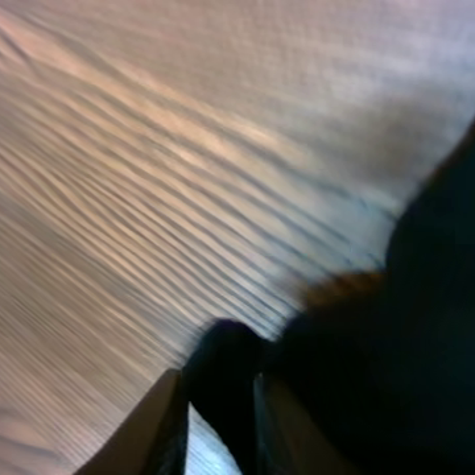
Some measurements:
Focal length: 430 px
Q: does the tool need to go right to center on the black fabric at (x=474, y=378)
A: Yes.
Q: How far back from the lens is the black fabric at (x=474, y=378)?
A: Around 0.114 m.
